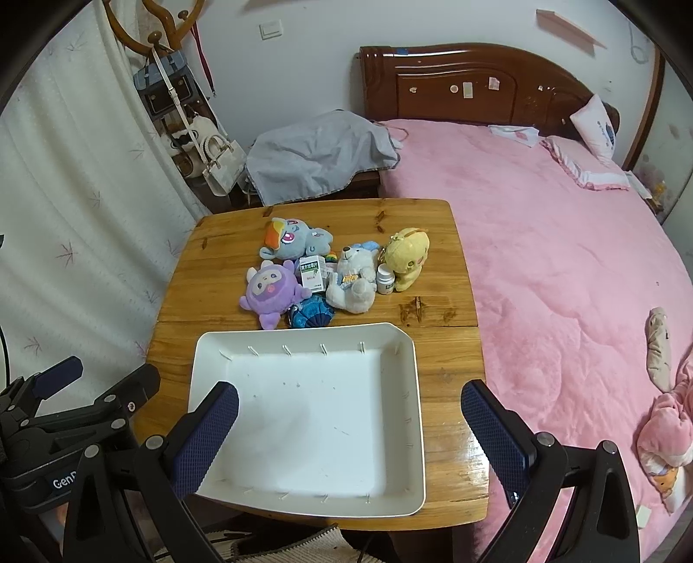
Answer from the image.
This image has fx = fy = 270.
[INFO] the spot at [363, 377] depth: 39.2 centimeters.
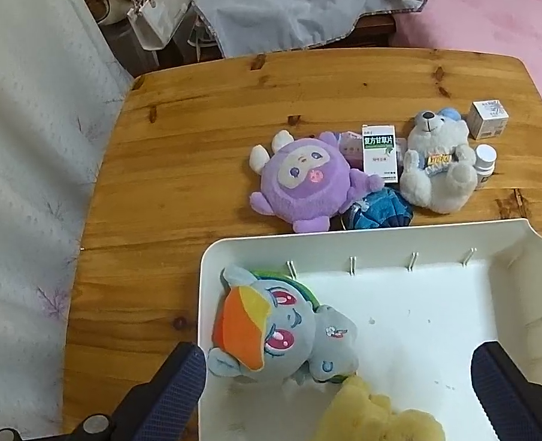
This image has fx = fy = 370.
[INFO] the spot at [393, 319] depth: 32.7 centimeters.
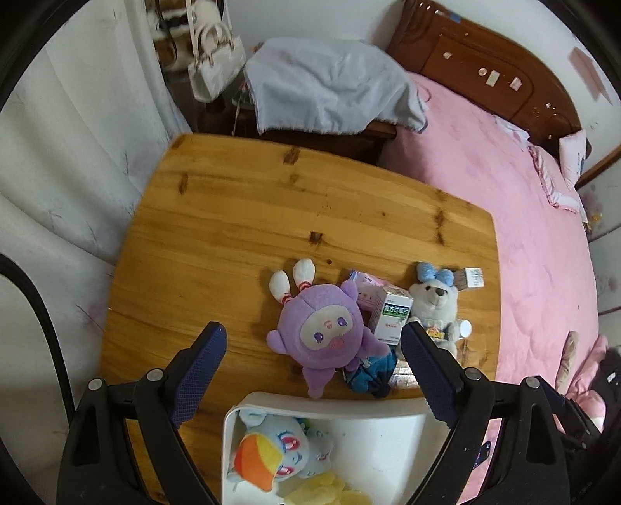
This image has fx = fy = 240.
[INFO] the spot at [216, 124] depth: 85.2 centimeters.
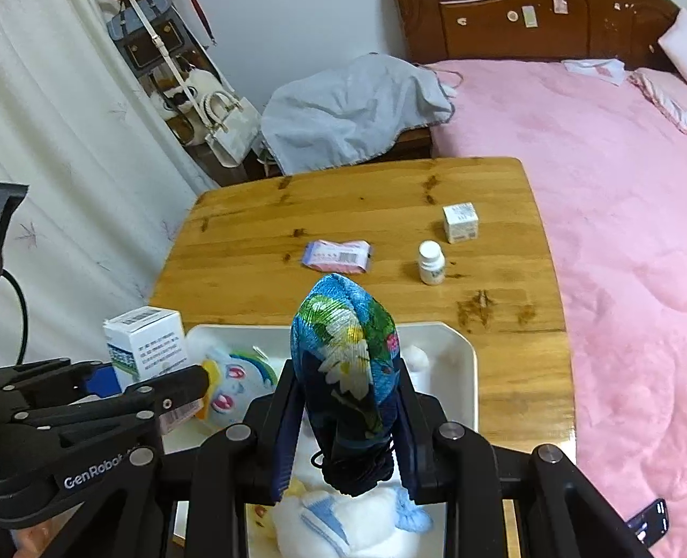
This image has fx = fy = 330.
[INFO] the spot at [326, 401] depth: 8.9 centimeters.
